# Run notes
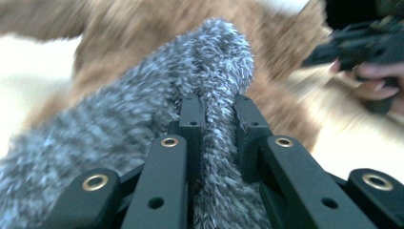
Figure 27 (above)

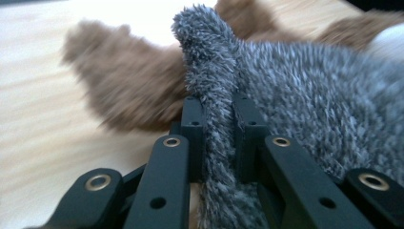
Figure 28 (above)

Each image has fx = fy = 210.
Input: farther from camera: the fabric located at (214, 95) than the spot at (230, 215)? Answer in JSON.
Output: {"answer": true}
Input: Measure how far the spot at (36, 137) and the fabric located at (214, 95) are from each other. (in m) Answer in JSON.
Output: {"answer_m": 0.187}
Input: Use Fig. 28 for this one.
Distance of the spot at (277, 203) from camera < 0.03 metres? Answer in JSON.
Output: {"answer": false}
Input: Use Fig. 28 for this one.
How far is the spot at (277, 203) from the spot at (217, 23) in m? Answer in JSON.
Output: {"answer_m": 0.093}
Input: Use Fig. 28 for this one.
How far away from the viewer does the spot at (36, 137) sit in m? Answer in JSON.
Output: {"answer_m": 0.191}
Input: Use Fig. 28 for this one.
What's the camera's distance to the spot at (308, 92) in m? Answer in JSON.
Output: {"answer_m": 0.107}
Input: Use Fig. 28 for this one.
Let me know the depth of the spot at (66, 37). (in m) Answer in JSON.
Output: {"answer_m": 0.275}
